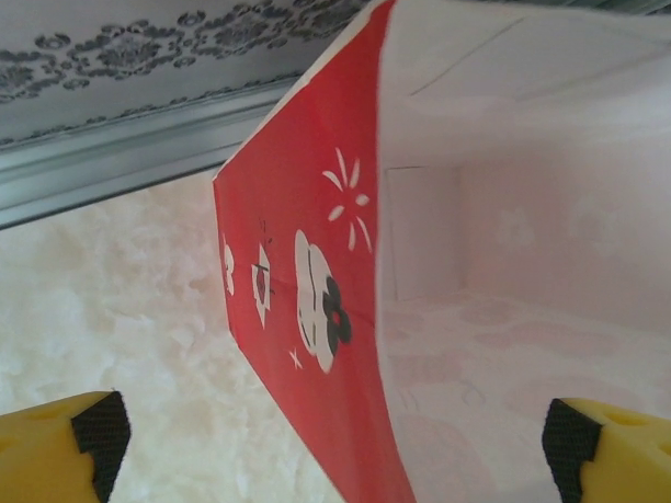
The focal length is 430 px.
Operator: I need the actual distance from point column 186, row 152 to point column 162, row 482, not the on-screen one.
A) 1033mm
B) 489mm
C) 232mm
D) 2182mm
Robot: C) 232mm
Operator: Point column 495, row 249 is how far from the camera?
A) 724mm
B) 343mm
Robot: B) 343mm
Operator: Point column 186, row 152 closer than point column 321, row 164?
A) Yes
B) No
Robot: B) No
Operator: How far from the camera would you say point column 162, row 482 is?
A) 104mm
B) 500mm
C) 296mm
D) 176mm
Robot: C) 296mm
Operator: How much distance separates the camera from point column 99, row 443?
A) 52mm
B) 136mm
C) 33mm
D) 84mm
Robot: D) 84mm
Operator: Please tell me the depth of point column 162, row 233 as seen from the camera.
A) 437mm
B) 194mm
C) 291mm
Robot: C) 291mm
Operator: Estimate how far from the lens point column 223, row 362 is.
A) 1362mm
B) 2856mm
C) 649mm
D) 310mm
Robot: D) 310mm
